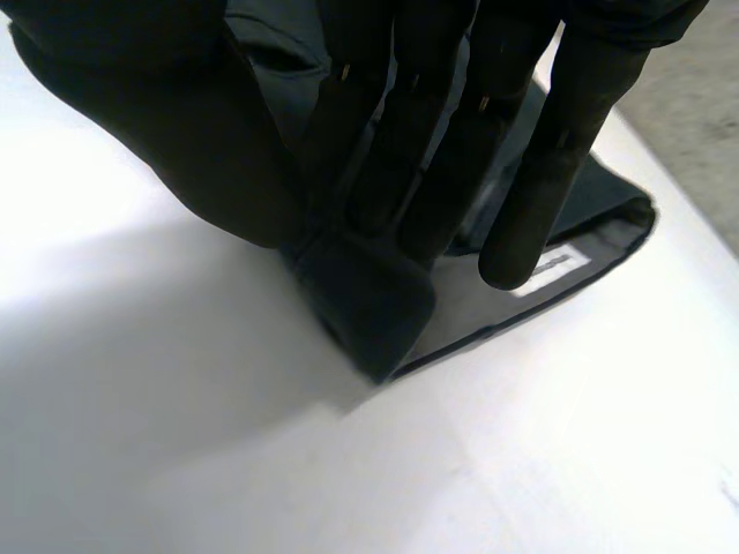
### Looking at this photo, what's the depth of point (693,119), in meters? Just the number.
0.533

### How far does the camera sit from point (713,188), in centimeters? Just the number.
53.9

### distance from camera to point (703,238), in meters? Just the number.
0.506

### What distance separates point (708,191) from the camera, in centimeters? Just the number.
54.4

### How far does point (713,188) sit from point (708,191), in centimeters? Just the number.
0.5

